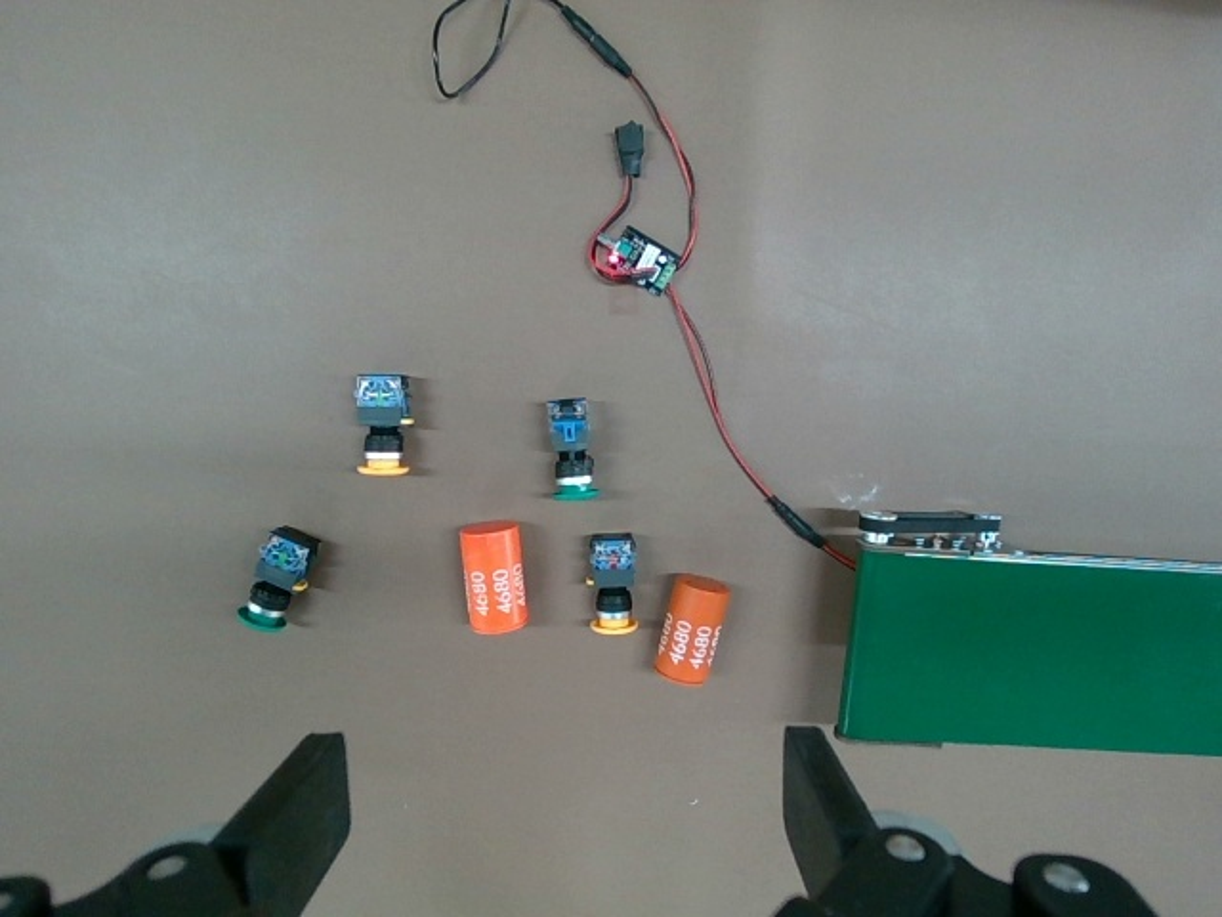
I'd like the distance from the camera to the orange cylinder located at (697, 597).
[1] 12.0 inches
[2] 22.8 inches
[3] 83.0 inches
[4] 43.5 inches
2
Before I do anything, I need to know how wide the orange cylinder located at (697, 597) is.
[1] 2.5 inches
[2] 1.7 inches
2
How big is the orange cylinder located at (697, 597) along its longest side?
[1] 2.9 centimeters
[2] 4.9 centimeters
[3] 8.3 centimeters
3
